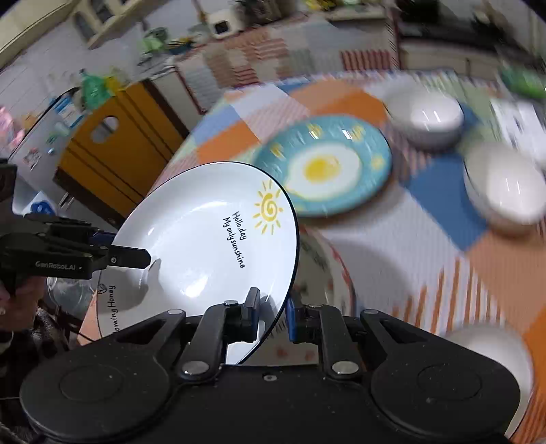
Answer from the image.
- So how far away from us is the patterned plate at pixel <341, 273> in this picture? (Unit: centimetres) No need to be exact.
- 23 cm
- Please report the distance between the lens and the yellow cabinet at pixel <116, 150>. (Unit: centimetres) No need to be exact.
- 60 cm
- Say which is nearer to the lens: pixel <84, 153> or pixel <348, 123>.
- Pixel <348, 123>
